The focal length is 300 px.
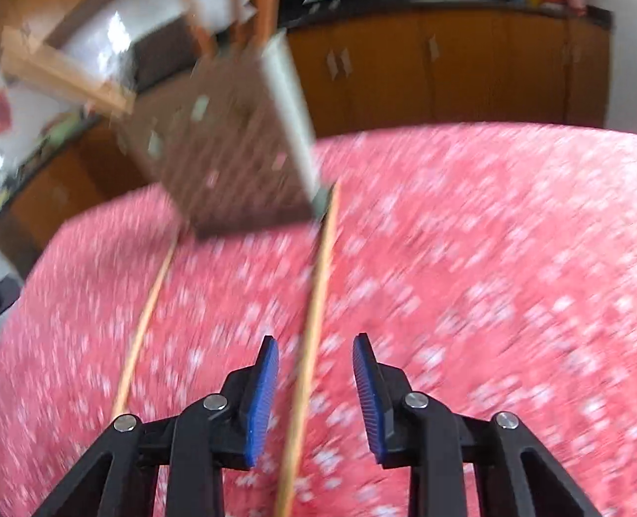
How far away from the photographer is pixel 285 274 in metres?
0.21

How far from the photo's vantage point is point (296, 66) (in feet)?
3.58

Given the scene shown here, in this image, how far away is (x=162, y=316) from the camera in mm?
218

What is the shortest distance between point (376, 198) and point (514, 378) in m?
0.17

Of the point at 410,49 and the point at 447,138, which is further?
the point at 410,49

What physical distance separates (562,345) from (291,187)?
0.21 metres

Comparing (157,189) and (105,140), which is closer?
(157,189)

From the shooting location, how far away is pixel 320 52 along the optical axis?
104.3 centimetres

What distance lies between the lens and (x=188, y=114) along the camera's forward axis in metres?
0.17

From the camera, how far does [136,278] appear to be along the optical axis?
10.36 inches

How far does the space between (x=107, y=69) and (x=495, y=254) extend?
2221 mm

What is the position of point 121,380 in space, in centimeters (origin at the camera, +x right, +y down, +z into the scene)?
(-14.9, 9.1, 18.2)

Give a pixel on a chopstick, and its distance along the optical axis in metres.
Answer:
(309, 356), 0.163 metres

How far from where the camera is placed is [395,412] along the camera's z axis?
0.07m

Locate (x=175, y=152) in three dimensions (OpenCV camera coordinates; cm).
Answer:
(-10.5, -7.9, 19.9)

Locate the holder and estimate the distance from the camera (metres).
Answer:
[237, 144], 0.195 metres

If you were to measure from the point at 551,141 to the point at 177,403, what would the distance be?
1.417 ft

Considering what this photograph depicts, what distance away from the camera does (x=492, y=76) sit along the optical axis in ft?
3.42

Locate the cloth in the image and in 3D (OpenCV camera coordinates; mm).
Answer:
(539, 292), at (136, 20, 151)

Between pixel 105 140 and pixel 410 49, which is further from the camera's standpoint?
pixel 105 140
